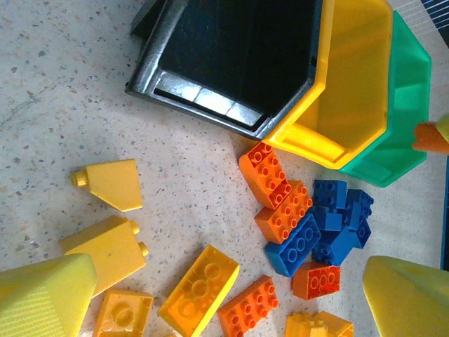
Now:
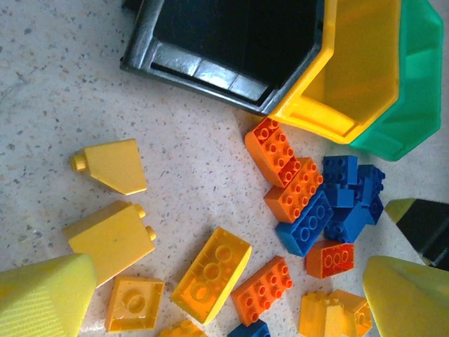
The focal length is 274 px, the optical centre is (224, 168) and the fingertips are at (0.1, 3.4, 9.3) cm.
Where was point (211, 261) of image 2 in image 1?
[200, 278]
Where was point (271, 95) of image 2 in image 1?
[265, 122]
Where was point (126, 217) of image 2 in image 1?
[121, 232]
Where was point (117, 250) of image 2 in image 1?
[110, 264]
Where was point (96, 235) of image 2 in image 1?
[91, 249]
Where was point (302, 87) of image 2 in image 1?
[294, 116]
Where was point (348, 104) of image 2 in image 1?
[339, 133]
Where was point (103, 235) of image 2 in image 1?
[98, 249]
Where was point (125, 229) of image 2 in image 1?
[119, 244]
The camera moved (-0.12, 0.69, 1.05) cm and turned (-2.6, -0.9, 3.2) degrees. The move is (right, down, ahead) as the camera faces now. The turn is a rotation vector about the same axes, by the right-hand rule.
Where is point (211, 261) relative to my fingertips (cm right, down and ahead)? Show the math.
Match in image 1: (200, 278)
Lens distortion: small
Without the rotation = (200, 278) rotated by (2.6, 0.9, -3.2) degrees = (210, 265)
Disparity in y = 265 - 261 = 4 px, too small to triangulate
Depth by eye ≈ 21.0 cm
Right of the camera = (x - centre x) * depth / focal length = (211 - 224) * 21.0 / 274 = -1.0 cm
Down from the camera = (y - centre y) * depth / focal length = (261 - 168) * 21.0 / 274 = 7.1 cm
Offset = (right, down, depth) - fingertips = (-1.0, 7.1, 21.0) - (0.1, 3.4, 9.3) = (-1.1, 3.7, 11.7) cm
Between the fingers? no
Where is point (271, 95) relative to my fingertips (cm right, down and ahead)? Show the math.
Match in image 1: (265, 122)
Lens distortion: small
Without the rotation = (265, 122) rotated by (2.6, 0.9, -3.2) degrees = (267, 107)
Disparity in y = 107 - 95 = 12 px
Pixels from centre = 107 - 168 = -61 px
Depth = (focal length * move down - pixels from centre * move ahead) / disparity = (274 * 0.69 - (-61) * 1.05) / 12 = (189.06 - (-64.05)) / 12 = 253.11 / 12 = 21.1 cm
Right of the camera = (x - centre x) * depth / focal length = (271 - 224) * 21.1 / 274 = 3.6 cm
Down from the camera = (y - centre y) * depth / focal length = (95 - 168) * 21.1 / 274 = -5.6 cm
Offset = (right, down, depth) - fingertips = (3.6, -5.6, 21.1) - (0.1, 3.4, 9.3) = (3.5, -9.0, 11.8) cm
Between the fingers? no
